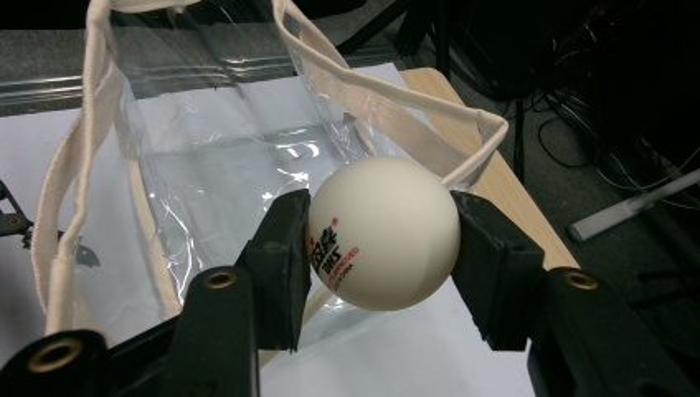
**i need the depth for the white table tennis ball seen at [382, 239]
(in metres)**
0.080 m.

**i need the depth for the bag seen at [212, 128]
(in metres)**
0.376 m.

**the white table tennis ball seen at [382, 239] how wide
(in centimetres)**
3.7 cm.

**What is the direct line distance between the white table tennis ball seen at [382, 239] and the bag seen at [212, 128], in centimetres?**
34.3 cm.

